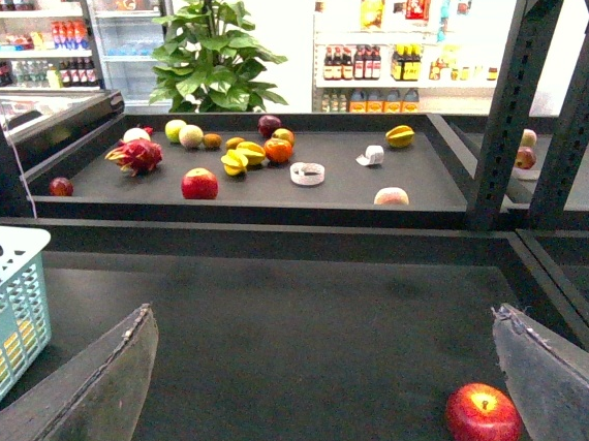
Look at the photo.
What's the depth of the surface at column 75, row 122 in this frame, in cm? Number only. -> 140.0
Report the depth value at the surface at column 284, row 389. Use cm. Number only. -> 58.4
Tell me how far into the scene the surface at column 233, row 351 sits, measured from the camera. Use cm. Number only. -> 64.2
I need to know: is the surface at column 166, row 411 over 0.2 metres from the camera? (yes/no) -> Yes
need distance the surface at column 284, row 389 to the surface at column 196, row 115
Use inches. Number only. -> 48.5
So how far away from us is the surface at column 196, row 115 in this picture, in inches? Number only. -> 61.8
